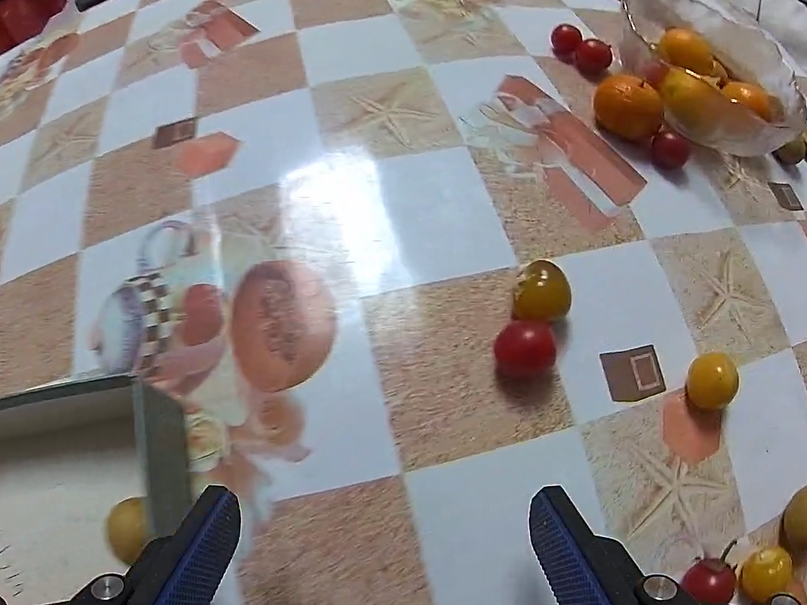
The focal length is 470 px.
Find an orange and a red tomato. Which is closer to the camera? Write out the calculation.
Orange: at (627, 105), depth: about 17.6 cm
Red tomato: at (525, 350), depth: about 14.7 cm
Comparison: 14.7 < 17.6
Closer to the camera: red tomato
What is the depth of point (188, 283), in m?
0.18
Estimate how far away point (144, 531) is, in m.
0.12
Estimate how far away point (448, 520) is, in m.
0.15
